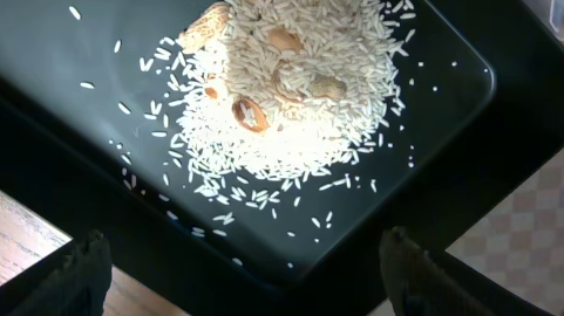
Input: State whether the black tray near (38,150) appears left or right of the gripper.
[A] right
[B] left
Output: B
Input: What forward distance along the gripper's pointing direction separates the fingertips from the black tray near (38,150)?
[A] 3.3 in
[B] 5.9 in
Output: A
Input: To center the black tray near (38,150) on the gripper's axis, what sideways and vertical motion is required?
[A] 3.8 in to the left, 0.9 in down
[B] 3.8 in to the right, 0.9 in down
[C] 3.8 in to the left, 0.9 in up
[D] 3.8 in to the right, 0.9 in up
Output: A
